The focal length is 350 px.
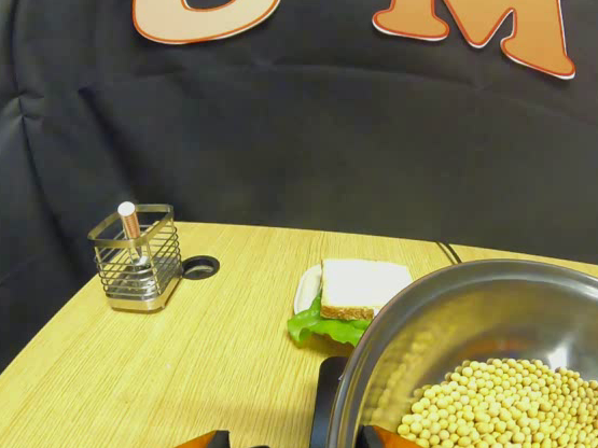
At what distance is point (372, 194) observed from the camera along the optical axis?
22.92 inches

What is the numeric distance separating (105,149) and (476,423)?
2.366 feet

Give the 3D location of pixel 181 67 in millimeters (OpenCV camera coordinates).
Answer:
(-190, -312, 507)

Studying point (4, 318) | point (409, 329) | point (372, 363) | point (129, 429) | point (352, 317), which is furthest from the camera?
point (4, 318)

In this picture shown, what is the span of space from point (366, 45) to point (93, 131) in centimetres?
51.5

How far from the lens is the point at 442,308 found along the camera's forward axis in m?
0.181

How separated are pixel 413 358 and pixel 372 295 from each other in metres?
0.155

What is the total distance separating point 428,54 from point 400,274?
38.8cm

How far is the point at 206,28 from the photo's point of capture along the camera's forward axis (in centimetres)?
46.2

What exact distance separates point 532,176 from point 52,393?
0.759 m

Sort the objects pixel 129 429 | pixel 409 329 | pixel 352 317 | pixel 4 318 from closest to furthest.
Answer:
pixel 409 329 → pixel 129 429 → pixel 352 317 → pixel 4 318

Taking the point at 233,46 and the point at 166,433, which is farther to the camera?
the point at 233,46

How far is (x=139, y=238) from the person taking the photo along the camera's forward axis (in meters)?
0.312

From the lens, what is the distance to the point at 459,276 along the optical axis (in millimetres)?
186

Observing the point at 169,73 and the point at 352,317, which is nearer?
the point at 352,317

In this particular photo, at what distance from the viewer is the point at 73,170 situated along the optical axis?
0.564 m

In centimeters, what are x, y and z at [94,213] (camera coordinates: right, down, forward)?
(-40.5, -3.9, 60.4)

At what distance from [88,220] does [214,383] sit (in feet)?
1.686

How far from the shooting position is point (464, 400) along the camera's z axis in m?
0.163

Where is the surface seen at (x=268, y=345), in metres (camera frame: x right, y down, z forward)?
(-0.029, 0.134, 0.316)

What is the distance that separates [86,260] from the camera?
60.8 cm

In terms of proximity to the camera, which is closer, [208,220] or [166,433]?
[166,433]

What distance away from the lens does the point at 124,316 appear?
342mm
